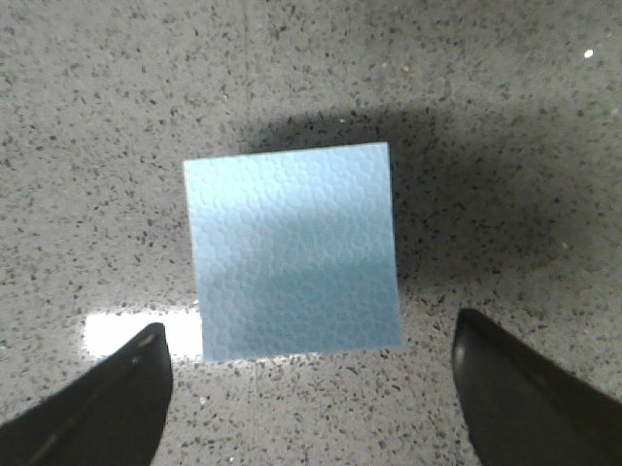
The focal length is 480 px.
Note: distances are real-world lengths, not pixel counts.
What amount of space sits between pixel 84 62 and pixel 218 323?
13.1 centimetres

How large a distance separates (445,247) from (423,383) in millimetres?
58

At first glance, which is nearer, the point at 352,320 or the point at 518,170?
the point at 352,320

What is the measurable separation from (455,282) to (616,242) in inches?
2.60

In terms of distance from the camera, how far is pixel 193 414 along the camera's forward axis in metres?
0.206

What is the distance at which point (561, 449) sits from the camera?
72 mm

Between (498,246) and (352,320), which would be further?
(498,246)

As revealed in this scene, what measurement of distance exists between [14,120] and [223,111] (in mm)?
89

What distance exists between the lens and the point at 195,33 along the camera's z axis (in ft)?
0.653

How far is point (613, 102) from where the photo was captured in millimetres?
193

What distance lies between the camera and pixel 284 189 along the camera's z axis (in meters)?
0.142

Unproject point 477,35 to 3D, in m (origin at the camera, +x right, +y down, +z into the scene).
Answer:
(0.068, -0.075, 0.194)

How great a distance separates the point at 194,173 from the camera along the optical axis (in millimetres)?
143

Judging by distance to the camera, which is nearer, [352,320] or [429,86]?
[352,320]

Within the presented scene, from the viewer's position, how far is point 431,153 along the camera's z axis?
0.197 m

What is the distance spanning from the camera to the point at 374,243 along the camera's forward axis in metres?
0.141

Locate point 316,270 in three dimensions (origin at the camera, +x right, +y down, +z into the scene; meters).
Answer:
(0.002, 0.014, 0.142)
